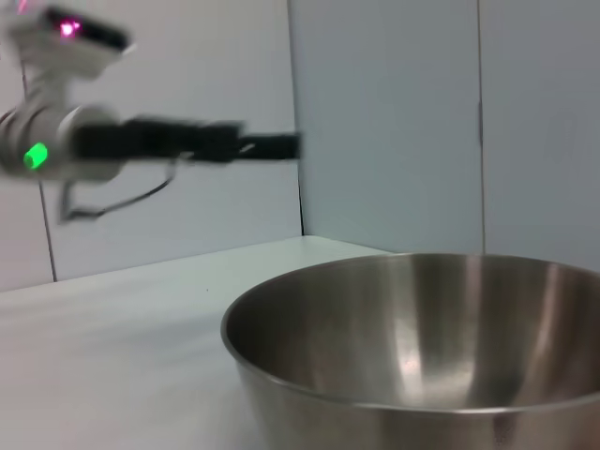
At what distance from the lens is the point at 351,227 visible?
2.911 ft

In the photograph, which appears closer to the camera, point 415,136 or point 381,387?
point 381,387

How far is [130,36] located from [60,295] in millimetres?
367

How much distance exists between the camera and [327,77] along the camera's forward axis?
0.876 m

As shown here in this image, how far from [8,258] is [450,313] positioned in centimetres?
61.2

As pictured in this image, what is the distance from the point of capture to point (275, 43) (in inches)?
36.41

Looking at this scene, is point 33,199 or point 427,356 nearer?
point 427,356

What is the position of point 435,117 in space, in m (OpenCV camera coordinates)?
(0.160, -0.135, 0.705)

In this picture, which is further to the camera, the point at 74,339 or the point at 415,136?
the point at 415,136

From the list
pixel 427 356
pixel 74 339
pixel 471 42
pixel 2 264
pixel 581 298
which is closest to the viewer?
pixel 581 298

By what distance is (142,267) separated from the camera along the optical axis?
843mm

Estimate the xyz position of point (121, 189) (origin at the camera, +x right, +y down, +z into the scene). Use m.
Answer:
(-0.265, -0.052, 0.819)

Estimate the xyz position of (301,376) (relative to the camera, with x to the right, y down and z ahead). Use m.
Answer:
(-0.003, 0.093, 0.351)

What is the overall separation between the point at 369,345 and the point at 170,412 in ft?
0.480

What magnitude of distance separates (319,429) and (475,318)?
0.666ft

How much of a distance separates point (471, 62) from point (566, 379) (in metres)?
0.421

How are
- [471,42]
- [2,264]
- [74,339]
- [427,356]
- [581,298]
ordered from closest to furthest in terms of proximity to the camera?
[581,298], [427,356], [74,339], [471,42], [2,264]

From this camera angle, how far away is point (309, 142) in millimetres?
942

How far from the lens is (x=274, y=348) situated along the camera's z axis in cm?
34.1

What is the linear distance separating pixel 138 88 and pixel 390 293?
1.852 ft

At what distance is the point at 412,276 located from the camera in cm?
40.3

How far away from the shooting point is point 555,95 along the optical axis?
56.8 cm

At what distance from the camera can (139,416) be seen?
39.5 cm
